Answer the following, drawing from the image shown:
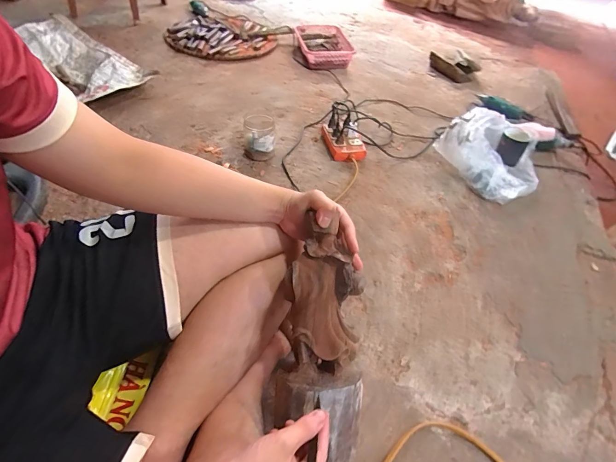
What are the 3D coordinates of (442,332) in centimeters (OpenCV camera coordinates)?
(27.3, 20.8, 69.2)

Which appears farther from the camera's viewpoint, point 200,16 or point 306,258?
point 200,16

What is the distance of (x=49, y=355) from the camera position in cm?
41.9

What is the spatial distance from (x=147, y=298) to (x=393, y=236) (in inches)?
23.14

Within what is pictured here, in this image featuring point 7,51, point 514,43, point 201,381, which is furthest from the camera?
point 514,43

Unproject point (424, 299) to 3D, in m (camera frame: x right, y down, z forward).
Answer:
(0.255, 0.150, 0.742)

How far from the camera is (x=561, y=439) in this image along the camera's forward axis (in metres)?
0.562

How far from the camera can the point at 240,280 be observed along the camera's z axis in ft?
1.643

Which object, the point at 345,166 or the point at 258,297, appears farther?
the point at 345,166

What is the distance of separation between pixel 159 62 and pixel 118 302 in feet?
3.813

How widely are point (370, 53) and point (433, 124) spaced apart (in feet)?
1.866

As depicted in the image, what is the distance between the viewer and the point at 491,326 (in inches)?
27.74

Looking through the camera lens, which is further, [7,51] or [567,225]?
[567,225]

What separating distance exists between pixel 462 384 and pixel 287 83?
3.849ft

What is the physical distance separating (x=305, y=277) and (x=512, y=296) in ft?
1.780

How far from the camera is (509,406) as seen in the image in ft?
1.960

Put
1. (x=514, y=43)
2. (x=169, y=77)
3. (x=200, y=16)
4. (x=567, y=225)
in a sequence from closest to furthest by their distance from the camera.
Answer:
(x=567, y=225) → (x=169, y=77) → (x=200, y=16) → (x=514, y=43)

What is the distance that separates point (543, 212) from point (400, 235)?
0.407 metres

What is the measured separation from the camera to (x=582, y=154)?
3.551ft

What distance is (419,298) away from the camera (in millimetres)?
745

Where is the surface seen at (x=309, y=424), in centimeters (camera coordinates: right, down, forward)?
(0.1, 21.3, 37.3)

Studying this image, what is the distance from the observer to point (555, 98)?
126.2cm

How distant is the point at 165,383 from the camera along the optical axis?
1.537 ft
